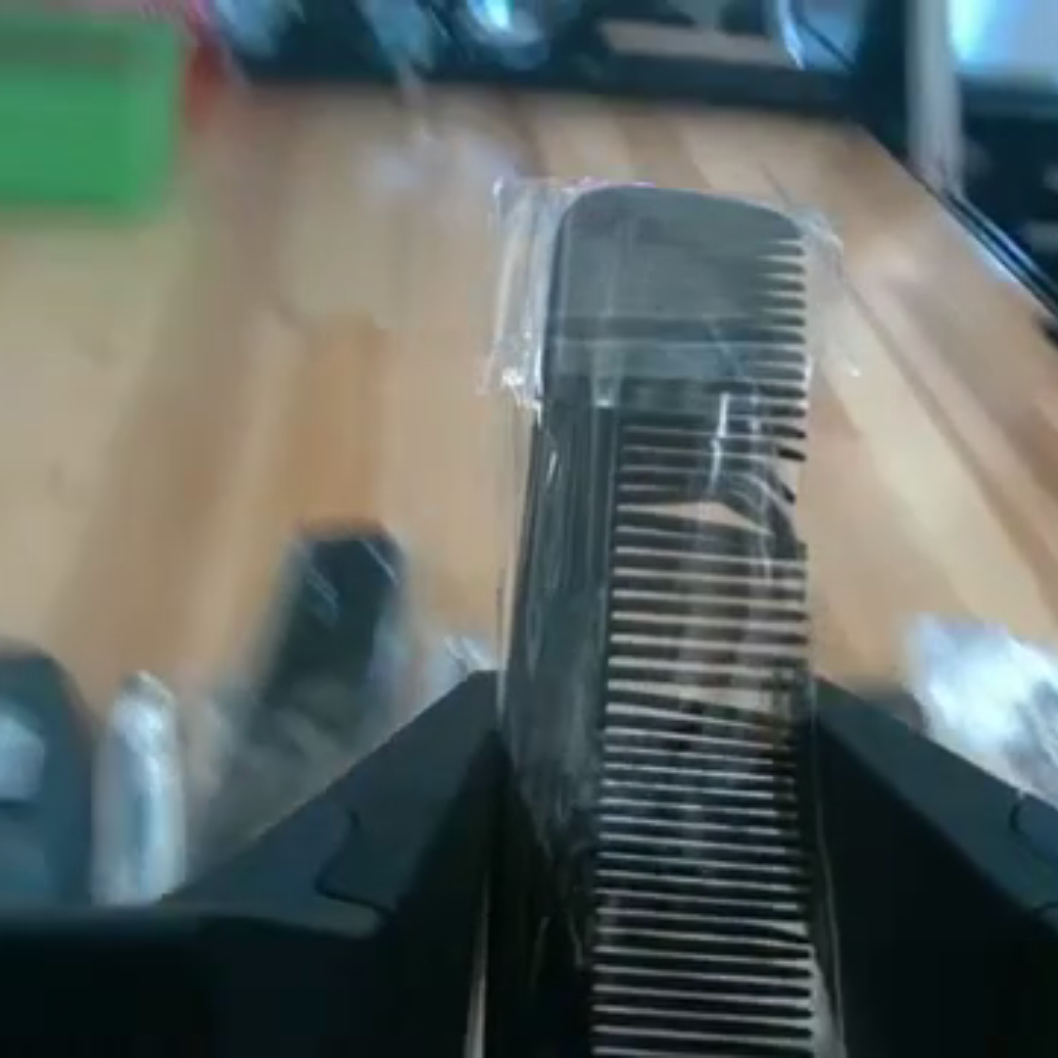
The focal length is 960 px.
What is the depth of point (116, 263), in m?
0.387
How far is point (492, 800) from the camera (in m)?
0.086
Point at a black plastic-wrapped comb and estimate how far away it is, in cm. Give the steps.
Position in the image: (656, 886)
Opposite edges: (512, 621), (806, 621)
Span in pixels = 806 - 512 = 294 px
Real span ~ 2.9 cm
Depth = focal length * real span / span in pixels = 960 * 2.9 / 294 = 9.5 cm
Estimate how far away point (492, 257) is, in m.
0.432
